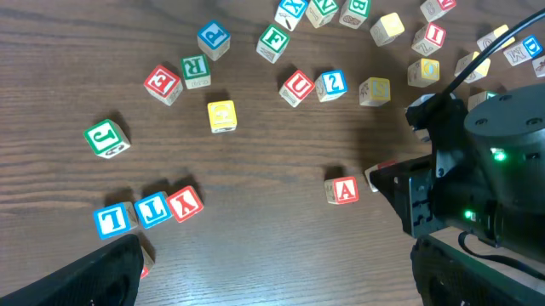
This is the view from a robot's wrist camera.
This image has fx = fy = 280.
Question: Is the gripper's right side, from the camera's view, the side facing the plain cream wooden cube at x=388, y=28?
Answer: yes

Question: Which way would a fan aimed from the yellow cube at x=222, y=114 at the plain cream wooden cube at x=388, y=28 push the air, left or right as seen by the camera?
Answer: right

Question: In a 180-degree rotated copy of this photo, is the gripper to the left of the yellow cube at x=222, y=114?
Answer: yes

